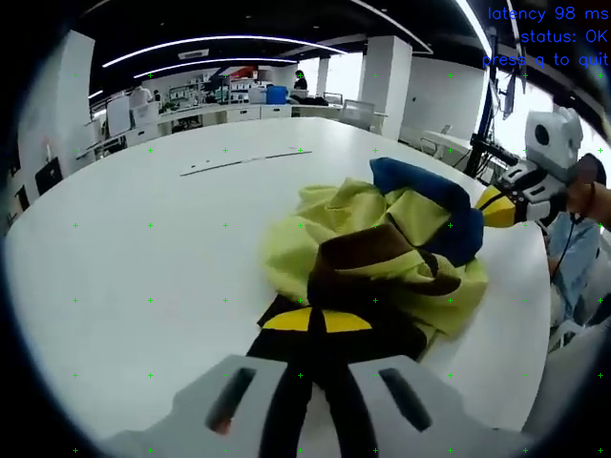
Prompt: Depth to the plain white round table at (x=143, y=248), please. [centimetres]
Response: approximately 15.8cm

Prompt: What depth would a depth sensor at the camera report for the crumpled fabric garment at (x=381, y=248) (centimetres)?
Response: approximately 10.9cm

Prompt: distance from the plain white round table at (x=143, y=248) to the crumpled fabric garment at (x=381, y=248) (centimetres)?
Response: approximately 22.8cm

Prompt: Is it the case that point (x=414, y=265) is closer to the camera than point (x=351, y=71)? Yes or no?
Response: yes

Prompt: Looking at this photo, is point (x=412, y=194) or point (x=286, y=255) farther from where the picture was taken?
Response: point (x=412, y=194)

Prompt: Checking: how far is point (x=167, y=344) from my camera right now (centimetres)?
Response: approximately 9.2cm

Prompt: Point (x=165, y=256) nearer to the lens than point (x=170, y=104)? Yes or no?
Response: yes

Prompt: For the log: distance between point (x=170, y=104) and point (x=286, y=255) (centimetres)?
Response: approximately 527.5cm

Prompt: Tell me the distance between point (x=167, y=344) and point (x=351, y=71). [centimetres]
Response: approximately 625.6cm

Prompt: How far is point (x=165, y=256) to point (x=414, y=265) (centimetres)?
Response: approximately 21.1cm

